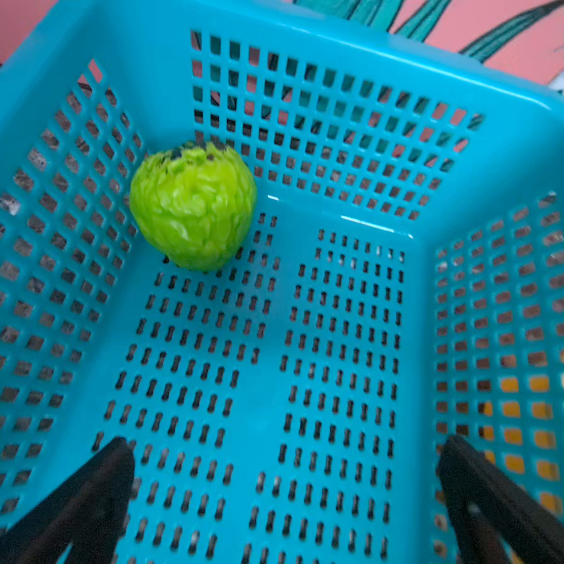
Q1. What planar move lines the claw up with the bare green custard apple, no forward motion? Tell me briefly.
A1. It needs 4.4 cm left and 5.0 cm up.

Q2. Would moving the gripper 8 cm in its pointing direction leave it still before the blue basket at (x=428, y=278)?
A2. yes

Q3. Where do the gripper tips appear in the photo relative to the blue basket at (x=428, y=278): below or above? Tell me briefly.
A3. In the photo, the gripper tips are below the blue basket at (x=428, y=278).

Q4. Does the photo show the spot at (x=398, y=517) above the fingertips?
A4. No.

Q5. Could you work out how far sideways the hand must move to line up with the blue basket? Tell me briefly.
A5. Looks like 10.2 cm right.

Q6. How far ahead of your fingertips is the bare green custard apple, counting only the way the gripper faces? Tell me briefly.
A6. Still 9.2 cm.

